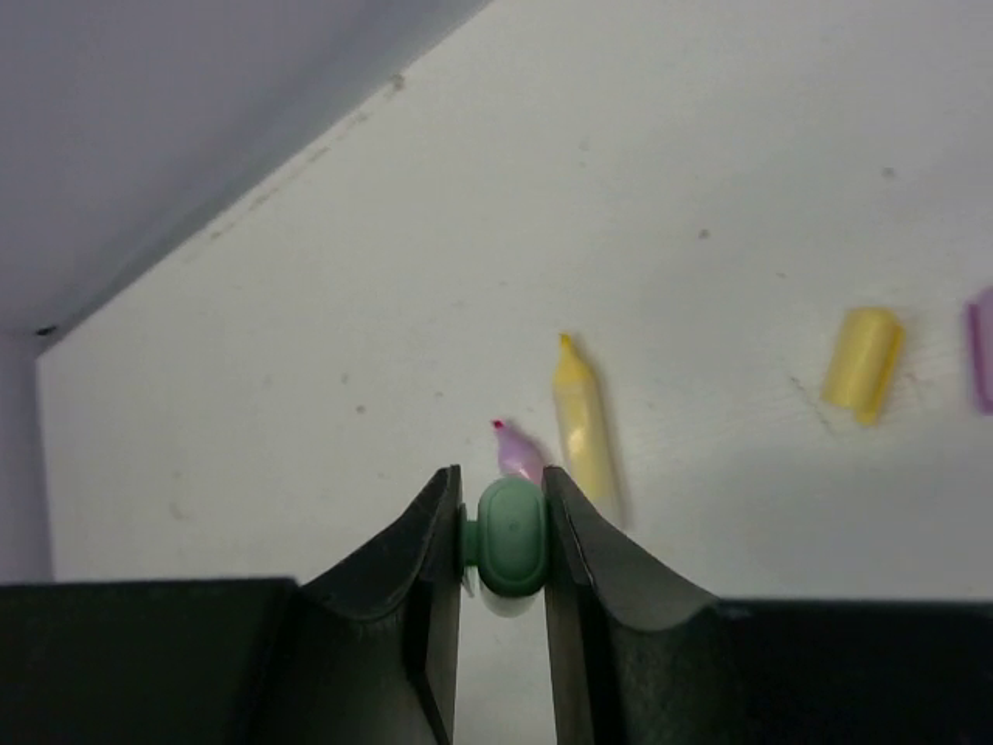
camera proximity the mint green pen cap near [505, 542] vs the yellow cap near [871, 340]:
the mint green pen cap
the yellow highlighter near [574, 381] distance from lens:
307 mm
object length the yellow cap near [871, 340]:
39 mm
